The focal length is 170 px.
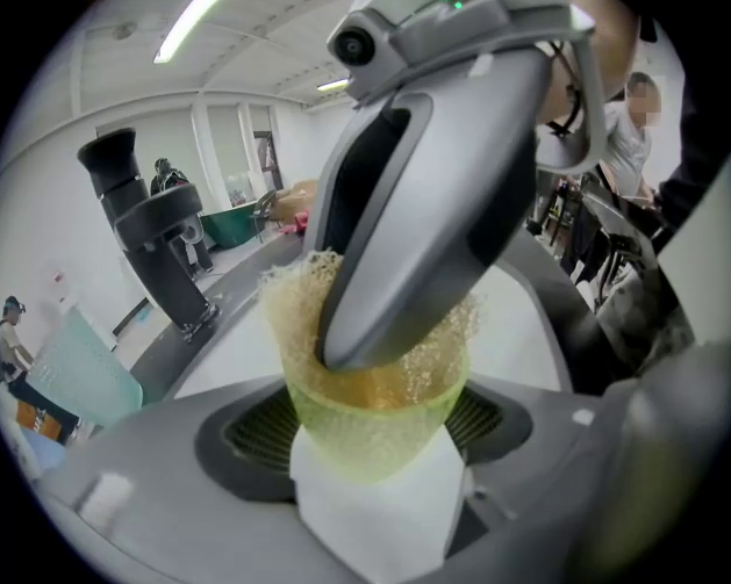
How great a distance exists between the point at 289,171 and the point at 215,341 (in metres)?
4.832

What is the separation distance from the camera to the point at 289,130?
3.026 metres

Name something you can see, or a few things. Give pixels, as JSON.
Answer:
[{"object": "cup", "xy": [375, 401]}]

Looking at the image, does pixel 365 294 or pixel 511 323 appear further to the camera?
pixel 511 323

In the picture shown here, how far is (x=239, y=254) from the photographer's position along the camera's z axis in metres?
2.143

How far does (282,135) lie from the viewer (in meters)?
3.015

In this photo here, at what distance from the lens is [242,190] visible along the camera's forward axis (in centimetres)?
285.0

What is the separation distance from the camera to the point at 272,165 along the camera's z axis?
3.302 meters

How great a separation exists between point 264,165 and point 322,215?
474.0 cm

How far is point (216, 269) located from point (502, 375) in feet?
8.928

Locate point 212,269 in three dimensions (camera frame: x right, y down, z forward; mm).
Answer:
(-2029, -280, 1888)

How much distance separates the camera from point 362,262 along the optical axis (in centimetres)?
5.0

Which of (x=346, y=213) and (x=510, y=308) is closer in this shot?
(x=346, y=213)

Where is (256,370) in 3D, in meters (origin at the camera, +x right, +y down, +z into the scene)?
(-0.108, 0.078, 0.150)

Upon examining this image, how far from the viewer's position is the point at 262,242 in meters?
2.400

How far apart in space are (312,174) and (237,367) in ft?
16.058

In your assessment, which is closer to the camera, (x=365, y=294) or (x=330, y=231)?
(x=365, y=294)

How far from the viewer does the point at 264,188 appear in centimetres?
317.3
